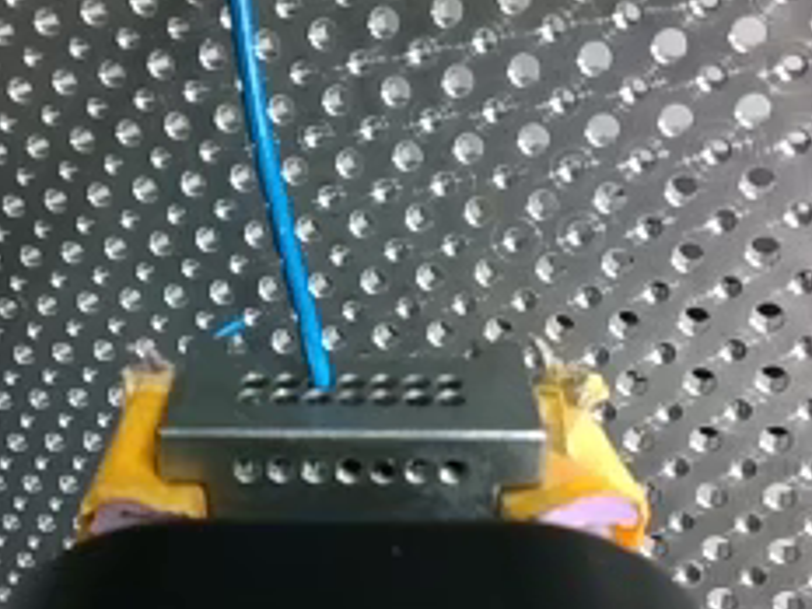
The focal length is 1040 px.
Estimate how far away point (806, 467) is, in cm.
32.0
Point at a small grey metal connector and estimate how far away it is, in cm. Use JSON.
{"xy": [348, 407], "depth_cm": 11.4}
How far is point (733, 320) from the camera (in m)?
0.31
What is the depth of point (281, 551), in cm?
8.6
